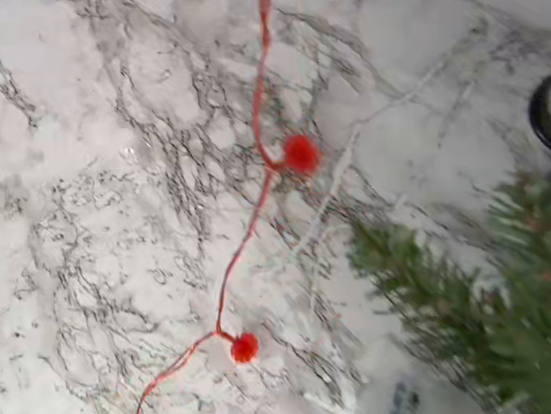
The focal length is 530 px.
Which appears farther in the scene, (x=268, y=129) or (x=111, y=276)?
(x=268, y=129)

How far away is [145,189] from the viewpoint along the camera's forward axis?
0.457 metres

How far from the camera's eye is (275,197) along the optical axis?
1.544 ft

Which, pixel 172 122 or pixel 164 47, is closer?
pixel 172 122

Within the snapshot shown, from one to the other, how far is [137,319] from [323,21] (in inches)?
13.21

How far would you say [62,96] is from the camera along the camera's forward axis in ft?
1.612

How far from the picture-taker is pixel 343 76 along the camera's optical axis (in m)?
0.539

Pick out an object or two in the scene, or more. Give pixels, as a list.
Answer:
- blurred clear box (402,410)

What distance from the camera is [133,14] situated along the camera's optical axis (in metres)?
0.548

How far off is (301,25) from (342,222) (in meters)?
0.206

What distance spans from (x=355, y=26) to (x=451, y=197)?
0.600 feet

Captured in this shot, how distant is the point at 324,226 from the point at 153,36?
0.247 meters

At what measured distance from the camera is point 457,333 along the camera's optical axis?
23.5 centimetres

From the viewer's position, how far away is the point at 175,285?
0.424 metres

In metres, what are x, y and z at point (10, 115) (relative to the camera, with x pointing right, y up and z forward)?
(-0.256, 0.084, 0.476)

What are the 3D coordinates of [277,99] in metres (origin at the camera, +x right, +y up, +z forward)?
(-0.001, 0.094, 0.518)

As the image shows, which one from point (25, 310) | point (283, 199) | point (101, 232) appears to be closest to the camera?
point (25, 310)

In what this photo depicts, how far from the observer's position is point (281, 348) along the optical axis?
1.361 ft
